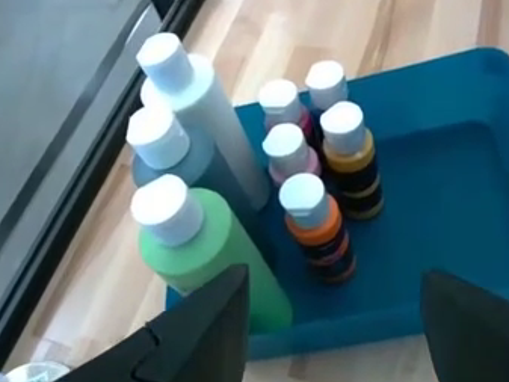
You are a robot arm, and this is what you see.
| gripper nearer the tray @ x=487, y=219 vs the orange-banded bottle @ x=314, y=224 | The orange-banded bottle |
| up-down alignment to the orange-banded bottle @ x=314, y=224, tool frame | Down: 6 cm |
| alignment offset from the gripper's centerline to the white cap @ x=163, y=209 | Left: 7 cm / down: 2 cm |
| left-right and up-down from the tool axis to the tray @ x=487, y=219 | Right: 13 cm / down: 8 cm |
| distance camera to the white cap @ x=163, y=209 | 22 cm |
